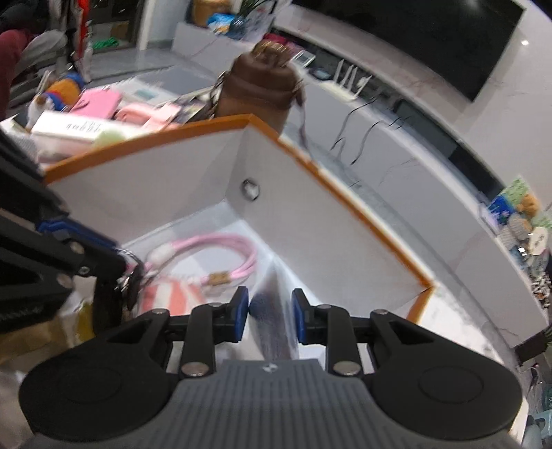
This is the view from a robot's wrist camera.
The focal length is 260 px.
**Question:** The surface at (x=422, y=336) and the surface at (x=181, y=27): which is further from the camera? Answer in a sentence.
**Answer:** Of the surface at (x=422, y=336) and the surface at (x=181, y=27), the camera is farther from the surface at (x=181, y=27).

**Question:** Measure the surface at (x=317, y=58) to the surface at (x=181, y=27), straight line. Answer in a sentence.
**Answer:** A string stretched from the surface at (x=317, y=58) to the surface at (x=181, y=27) would measure 1.28 m.

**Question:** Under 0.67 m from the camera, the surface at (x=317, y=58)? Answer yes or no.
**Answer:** No.

